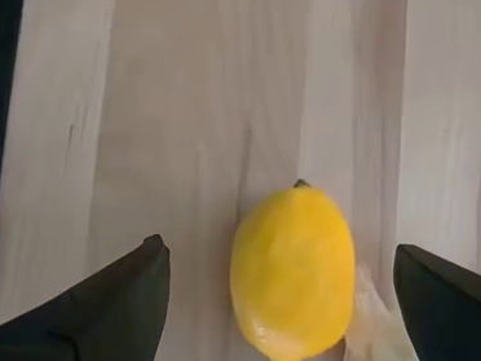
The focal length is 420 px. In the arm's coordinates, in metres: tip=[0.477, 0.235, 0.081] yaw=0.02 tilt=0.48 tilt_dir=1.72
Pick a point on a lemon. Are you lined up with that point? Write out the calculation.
Lemon: pixel (294, 272)
Where the gripper would land: (287, 253)
Gap right in the image ≈ 0.002 m
Gap up in the image ≈ -0.006 m
Image right, in the arm's axes = (cos(yaw), sin(yaw)) = (cos(0.02), sin(0.02)) = (1.000, 0.020)
Image up, in the arm's axes = (-sin(yaw), cos(yaw)) = (-0.020, 1.000)
Move = gap right · image right + gap up · image up = 0.002 · (1.000, 0.020) + (-0.006) · (-0.020, 1.000) = (0.002, -0.006) m
Goal = tip + move = (0.477, 0.235) + (0.002, -0.006) = (0.479, 0.229) m
Length of the move = √(0.002² + (-0.006)²) = 0.006 m
Lined up (within 0.02 m)? 0.006 < 0.02, so yes
